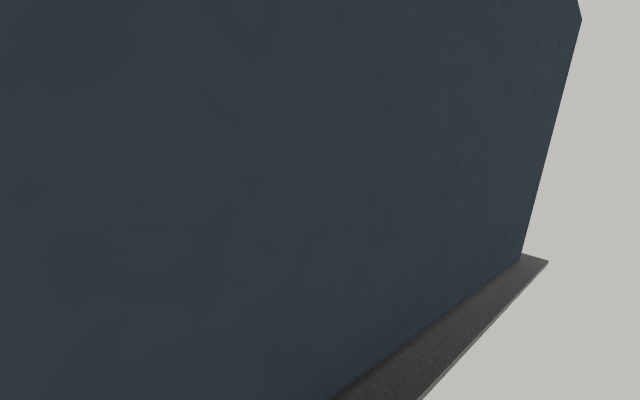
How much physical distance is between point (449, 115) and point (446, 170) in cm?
33.3

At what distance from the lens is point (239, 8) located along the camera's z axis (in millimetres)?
913

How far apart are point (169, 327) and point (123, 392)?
17.6 cm

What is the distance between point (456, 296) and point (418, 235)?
1.20m

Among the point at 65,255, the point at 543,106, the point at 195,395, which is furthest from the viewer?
the point at 543,106

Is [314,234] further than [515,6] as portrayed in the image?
No

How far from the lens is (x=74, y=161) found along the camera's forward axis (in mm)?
717

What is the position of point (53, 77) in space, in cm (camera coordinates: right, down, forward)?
(-47.6, -21.9, 66.2)

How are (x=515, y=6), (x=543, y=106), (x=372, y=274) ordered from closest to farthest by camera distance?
(x=372, y=274) → (x=515, y=6) → (x=543, y=106)

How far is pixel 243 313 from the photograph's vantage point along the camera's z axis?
3.834 ft

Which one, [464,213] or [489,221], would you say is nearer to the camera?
[464,213]

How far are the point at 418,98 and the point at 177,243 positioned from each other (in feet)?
4.22

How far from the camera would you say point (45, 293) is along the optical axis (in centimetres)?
73.1

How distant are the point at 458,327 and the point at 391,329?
0.86m

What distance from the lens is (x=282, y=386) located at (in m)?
1.42

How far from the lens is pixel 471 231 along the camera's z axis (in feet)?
9.53

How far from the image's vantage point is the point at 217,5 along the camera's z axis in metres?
0.87

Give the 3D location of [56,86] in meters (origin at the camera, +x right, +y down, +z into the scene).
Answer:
(-0.476, -0.205, 0.668)

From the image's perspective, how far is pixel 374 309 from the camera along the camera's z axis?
1890 millimetres

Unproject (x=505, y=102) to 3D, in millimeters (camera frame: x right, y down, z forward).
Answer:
(1408, -740, 2810)

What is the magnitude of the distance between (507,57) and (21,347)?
296.5cm

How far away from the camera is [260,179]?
1.09m

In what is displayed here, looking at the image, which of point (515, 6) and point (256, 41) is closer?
point (256, 41)
